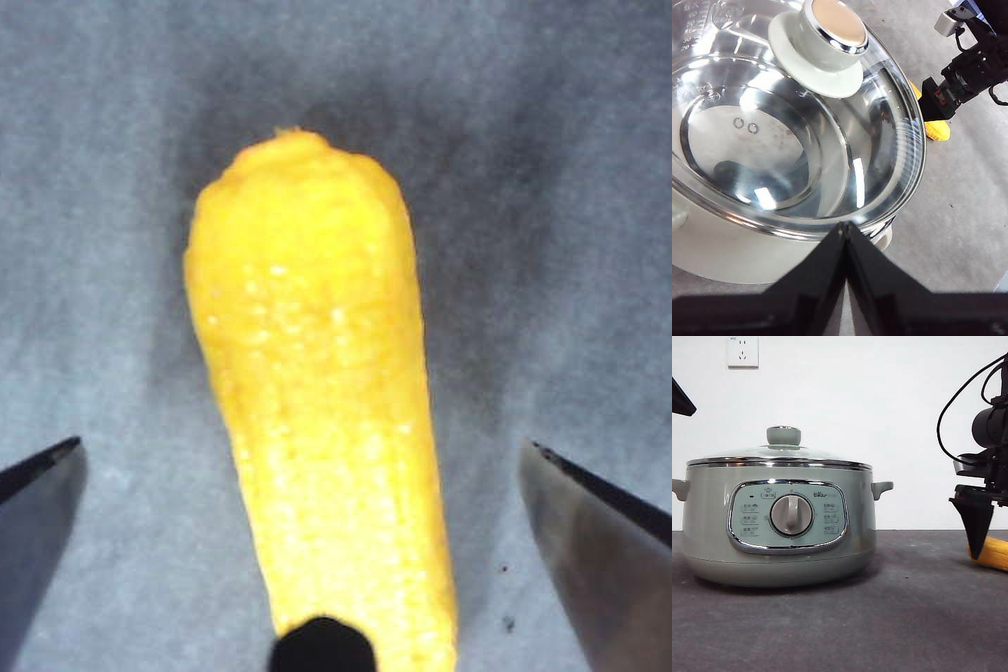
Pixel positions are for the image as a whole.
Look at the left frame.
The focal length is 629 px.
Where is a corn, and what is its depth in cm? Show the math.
Position in the image: (325, 420)
Opposite edges: (223, 418), (427, 394)
Apparent size = sqrt((427 - 223)^2 + (418 - 394)^2) = 205 px
True size ≈ 3.8 cm
Depth = focal length * true size / apparent size = 629 * 3.8 / 205 = 11.7 cm
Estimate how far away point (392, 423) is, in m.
0.11
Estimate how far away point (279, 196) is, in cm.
10.2
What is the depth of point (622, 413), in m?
0.15
